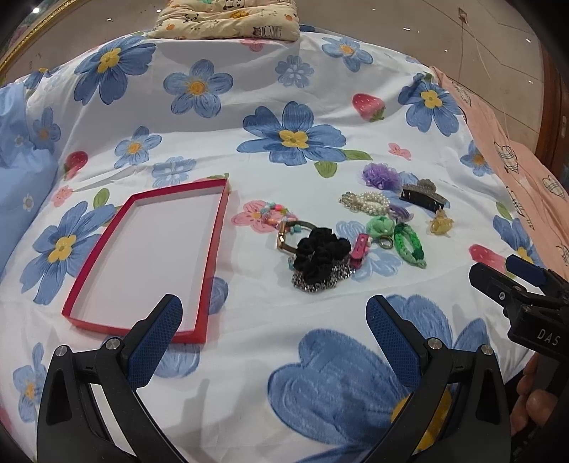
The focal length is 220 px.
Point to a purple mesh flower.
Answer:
[380, 174]

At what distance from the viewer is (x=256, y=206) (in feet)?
1.164

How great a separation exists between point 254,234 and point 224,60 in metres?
0.490

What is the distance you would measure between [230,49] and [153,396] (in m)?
0.693

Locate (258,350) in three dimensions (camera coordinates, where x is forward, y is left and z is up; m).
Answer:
(0.175, 0.014, -0.102)

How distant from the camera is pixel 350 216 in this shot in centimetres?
32.4

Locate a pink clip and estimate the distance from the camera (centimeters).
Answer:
(359, 251), 26.3 centimeters

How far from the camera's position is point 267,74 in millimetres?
490

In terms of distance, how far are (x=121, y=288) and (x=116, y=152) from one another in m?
0.437

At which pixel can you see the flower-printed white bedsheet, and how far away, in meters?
(249, 107), 0.513 meters

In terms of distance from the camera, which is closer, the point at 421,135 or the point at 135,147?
the point at 135,147

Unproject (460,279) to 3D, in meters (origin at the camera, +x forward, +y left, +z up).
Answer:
(0.208, -0.246, -0.059)

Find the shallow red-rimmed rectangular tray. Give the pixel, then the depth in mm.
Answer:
(213, 249), 266 mm

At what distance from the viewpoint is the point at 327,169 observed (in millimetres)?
427

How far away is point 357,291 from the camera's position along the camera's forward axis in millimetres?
223

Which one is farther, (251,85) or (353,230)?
(251,85)

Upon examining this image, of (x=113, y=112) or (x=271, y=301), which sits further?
(x=113, y=112)

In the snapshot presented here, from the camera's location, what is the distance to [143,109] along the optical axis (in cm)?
43.7

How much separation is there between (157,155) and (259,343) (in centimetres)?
50.1

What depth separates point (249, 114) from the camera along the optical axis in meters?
0.522

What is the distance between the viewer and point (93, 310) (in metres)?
0.205

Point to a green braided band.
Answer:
[409,245]

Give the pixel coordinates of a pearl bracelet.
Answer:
(364,203)
